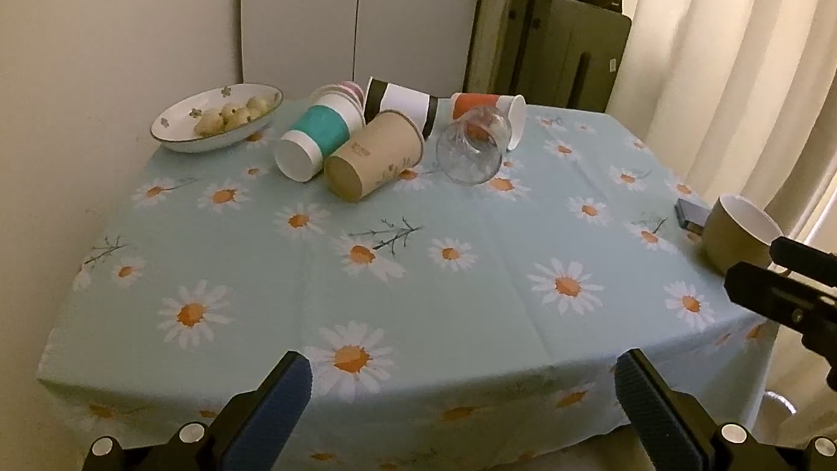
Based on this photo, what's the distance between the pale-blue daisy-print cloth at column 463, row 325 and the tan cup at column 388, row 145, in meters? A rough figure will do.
Close to 0.19m.
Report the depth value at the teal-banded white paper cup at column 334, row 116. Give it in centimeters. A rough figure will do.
About 37cm from the camera.
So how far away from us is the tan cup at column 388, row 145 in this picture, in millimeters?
349mm from the camera.
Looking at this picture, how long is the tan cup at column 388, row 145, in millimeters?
Roughly 107mm at its longest.
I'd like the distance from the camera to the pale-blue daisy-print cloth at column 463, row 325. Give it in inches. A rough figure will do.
11in, roughly.
